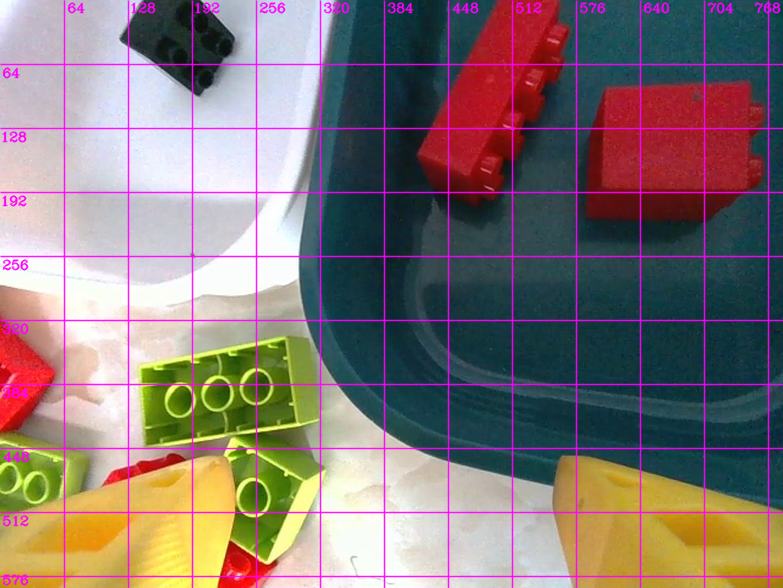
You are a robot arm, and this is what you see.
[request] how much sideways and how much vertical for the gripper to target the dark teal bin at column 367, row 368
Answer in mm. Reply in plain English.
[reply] Correction is 7 millimetres left and 2 millimetres up.
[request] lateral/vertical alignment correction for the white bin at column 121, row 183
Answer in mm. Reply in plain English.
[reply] Move 124 millimetres left and 25 millimetres up to align with the white bin at column 121, row 183.
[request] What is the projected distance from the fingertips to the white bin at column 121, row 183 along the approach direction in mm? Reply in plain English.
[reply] Approximately 153 millimetres.
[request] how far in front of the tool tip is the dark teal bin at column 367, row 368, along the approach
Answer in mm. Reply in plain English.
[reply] The dark teal bin at column 367, row 368: 36 millimetres.
